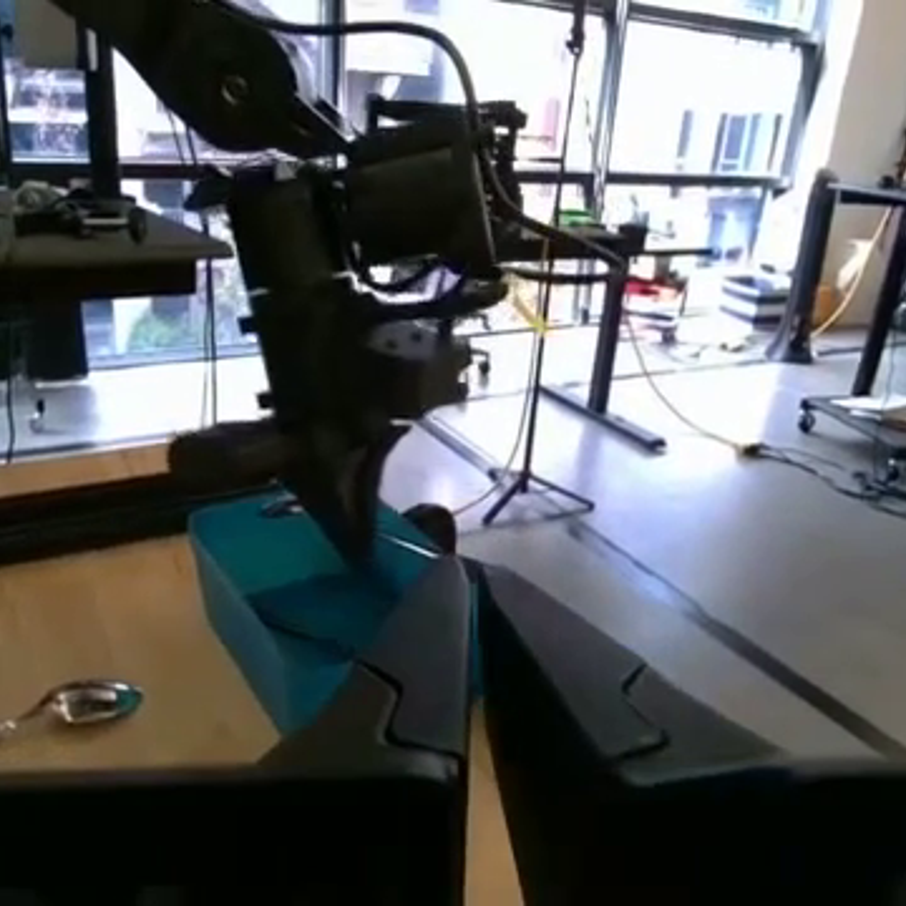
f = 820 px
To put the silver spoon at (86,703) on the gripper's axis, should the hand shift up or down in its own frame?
You'd move down.

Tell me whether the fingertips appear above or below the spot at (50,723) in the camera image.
In the camera image, the fingertips are above the spot at (50,723).

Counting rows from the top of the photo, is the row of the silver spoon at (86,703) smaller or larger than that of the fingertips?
The row number is larger for the silver spoon at (86,703).

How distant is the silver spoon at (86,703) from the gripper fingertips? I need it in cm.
Around 40.3 cm, I'd say.

